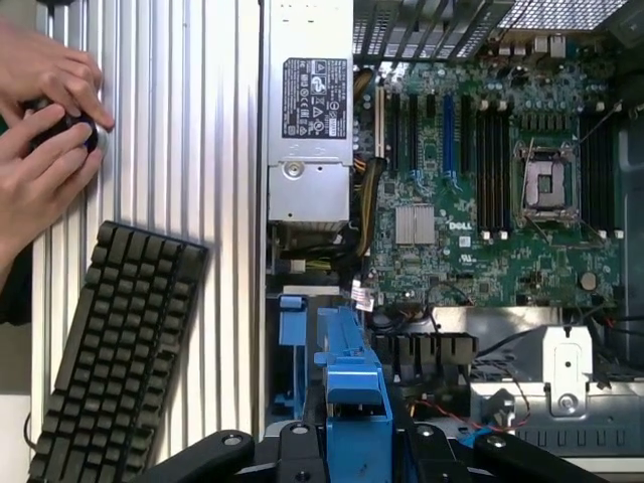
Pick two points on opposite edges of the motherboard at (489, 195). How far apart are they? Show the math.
Actual size: about 29.1 cm
Edges: (489, 59), (489, 306)
Apparent size = 306 - 59 = 247 px
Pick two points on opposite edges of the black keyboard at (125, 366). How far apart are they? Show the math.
Actual size: about 12.2 cm
Edges: (64, 349), (170, 379)
Apparent size = sqrt((170 - 64)^2 + (379 - 349)^2) = 110 px
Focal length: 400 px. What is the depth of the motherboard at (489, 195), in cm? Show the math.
Depth = focal length * actual size / apparent size = 400 * 29.1 / 247 = 47.1 cm
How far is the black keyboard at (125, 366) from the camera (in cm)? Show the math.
Depth = focal length * actual size / apparent size = 400 * 12.2 / 110 = 44.4 cm
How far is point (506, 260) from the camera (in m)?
0.46
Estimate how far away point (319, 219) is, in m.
0.31
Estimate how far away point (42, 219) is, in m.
0.43
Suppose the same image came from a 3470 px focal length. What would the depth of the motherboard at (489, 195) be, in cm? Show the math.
Depth = focal length * actual size / apparent size = 3470 * 29.1 / 247 = 408.8 cm
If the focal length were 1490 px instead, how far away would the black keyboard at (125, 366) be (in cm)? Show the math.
Depth = focal length * actual size / apparent size = 1490 * 12.2 / 110 = 165.3 cm
